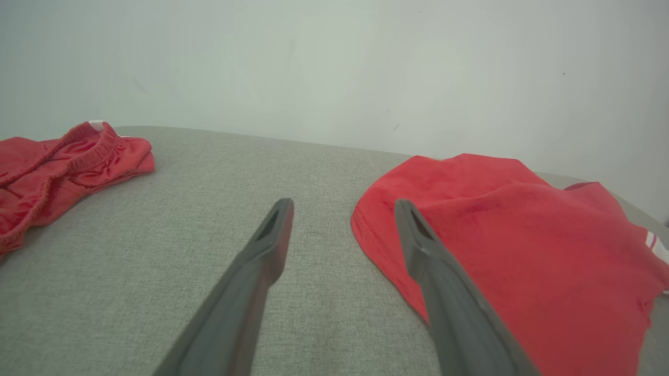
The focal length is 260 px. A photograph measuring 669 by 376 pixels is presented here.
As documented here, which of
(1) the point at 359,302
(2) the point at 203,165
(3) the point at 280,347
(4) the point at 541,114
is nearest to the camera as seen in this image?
(3) the point at 280,347

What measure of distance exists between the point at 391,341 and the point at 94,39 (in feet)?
2.451

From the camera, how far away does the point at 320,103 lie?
598mm

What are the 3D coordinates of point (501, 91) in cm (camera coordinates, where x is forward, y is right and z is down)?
(62.0, 41.2, -27.0)

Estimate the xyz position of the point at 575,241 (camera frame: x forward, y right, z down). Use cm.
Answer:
(23.9, 23.4, 4.1)

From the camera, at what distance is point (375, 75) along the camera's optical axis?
0.577 meters

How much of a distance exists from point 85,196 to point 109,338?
0.167 m

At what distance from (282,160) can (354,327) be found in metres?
0.247

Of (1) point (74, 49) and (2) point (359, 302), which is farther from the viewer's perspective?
(1) point (74, 49)

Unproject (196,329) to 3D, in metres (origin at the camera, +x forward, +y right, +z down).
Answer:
(0.056, -0.032, 0.030)

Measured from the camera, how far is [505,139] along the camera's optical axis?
69.0 cm

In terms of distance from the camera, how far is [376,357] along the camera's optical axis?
0.168 m

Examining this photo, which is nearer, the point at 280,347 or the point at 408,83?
the point at 280,347

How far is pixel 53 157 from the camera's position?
0.820ft

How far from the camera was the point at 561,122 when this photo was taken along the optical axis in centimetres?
67.7

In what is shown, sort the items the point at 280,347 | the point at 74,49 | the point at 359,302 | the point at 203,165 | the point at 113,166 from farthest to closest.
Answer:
1. the point at 74,49
2. the point at 203,165
3. the point at 113,166
4. the point at 359,302
5. the point at 280,347

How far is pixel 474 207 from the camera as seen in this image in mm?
245

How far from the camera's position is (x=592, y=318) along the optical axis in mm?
197

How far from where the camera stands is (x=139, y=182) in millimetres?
271

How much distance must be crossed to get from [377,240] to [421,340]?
0.088 m

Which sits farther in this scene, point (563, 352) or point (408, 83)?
point (408, 83)

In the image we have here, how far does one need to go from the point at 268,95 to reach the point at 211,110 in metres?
0.138

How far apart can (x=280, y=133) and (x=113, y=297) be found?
0.510 meters
